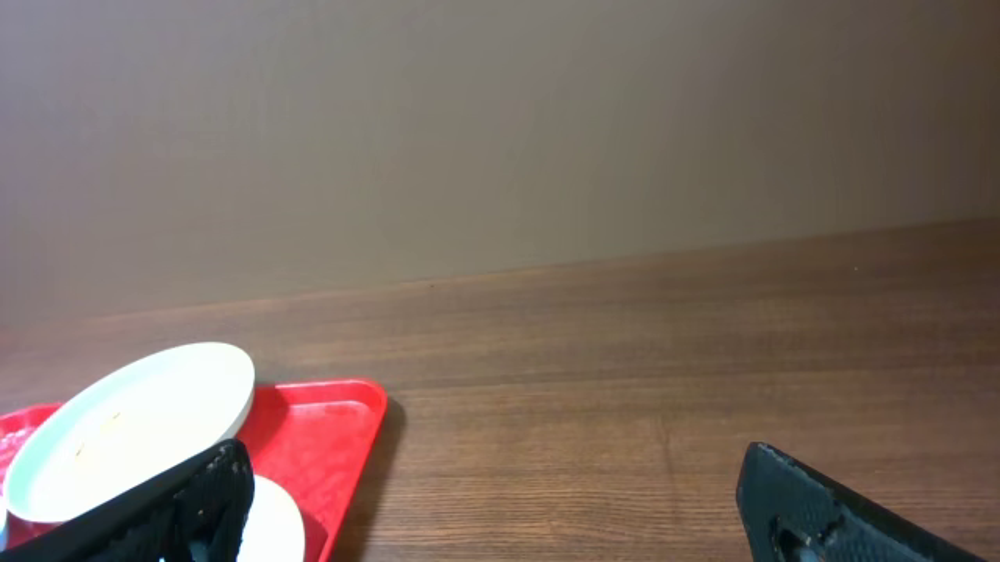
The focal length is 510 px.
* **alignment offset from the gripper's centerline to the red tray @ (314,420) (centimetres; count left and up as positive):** 15, -21
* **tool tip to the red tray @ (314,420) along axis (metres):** 0.26
